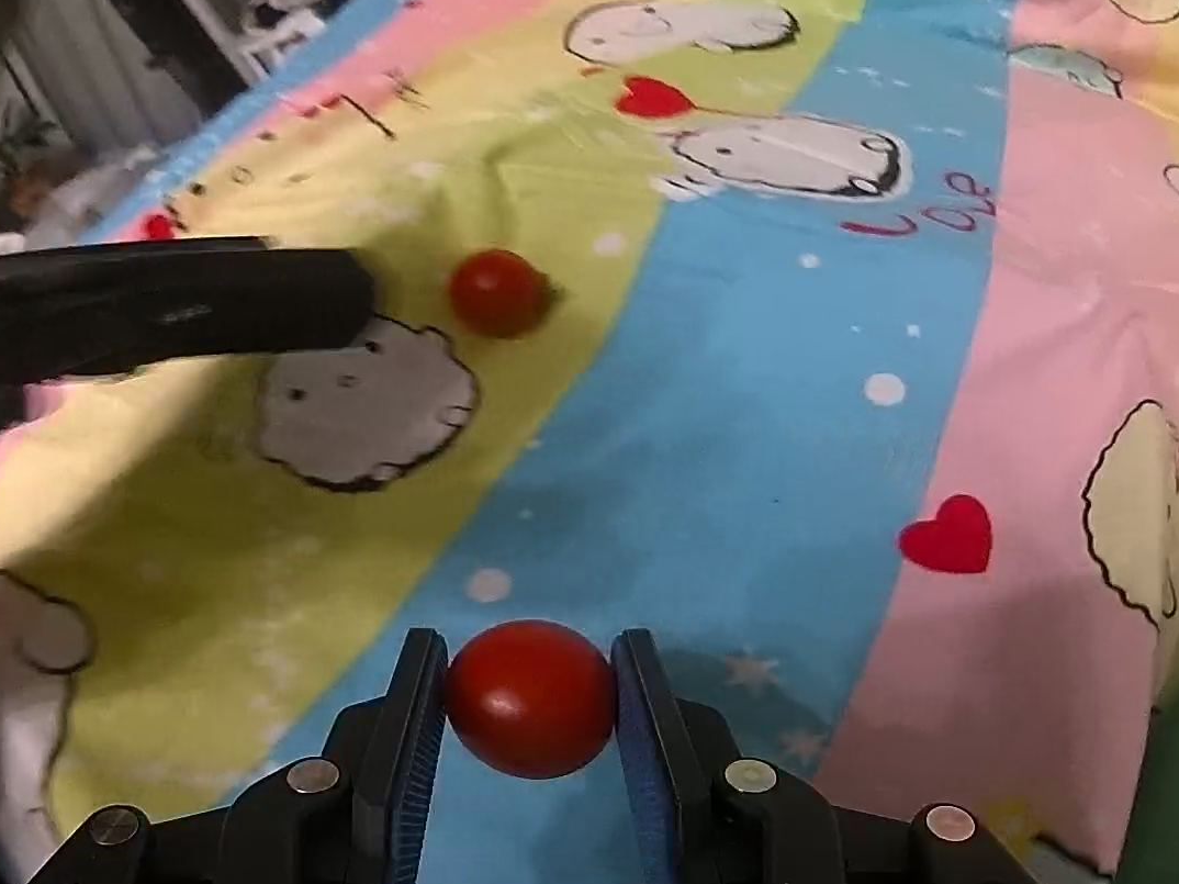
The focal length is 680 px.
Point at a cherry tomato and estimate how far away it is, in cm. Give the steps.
Pixel: (498, 295)
Edge pixels: (465, 260), (532, 327)
Size in pixels = sqrt((532 - 465)^2 + (327 - 260)^2) = 95 px
True size ≈ 3.5 cm
Depth = focal length * true size / size in pixels = 680 * 3.5 / 95 = 25.1 cm
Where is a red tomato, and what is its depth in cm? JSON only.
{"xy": [529, 692], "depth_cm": 10.3}
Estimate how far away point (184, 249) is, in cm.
9.5
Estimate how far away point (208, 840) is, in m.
0.07
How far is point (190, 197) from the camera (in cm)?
35.1
